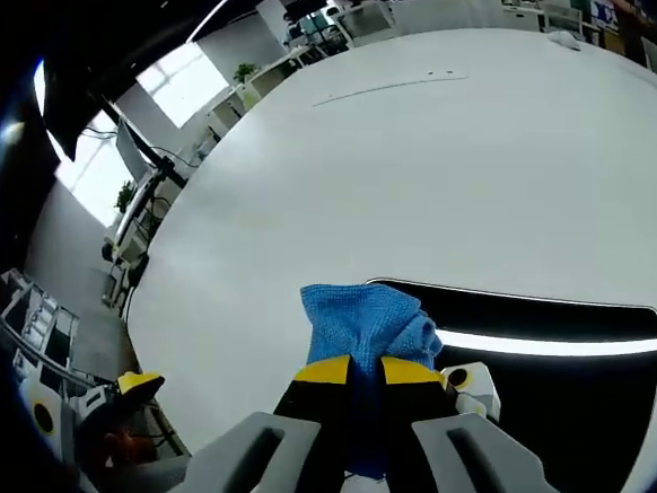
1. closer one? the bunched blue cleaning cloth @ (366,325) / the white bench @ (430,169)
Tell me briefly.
The bunched blue cleaning cloth, by the look of it.
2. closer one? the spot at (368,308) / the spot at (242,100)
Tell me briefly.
The spot at (368,308), by the look of it.
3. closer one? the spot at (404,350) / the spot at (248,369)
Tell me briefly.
The spot at (404,350), by the look of it.
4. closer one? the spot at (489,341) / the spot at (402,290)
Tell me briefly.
The spot at (489,341), by the look of it.
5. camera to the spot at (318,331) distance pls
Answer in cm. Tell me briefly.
The spot at (318,331) sits about 11.5 cm away.
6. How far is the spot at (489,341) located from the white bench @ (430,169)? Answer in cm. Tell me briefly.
14.8 cm or so.
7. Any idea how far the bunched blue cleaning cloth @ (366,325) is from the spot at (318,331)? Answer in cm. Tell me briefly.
roughly 2.6 cm
